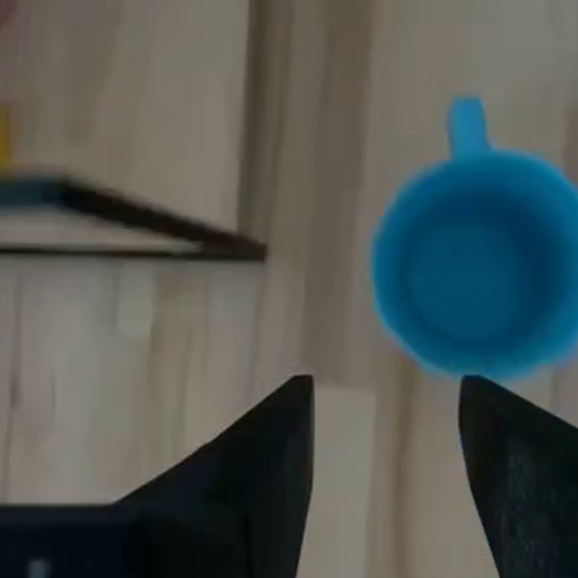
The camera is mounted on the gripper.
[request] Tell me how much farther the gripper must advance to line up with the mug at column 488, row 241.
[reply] 18.7 cm.
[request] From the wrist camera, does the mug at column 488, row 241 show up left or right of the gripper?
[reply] Right.
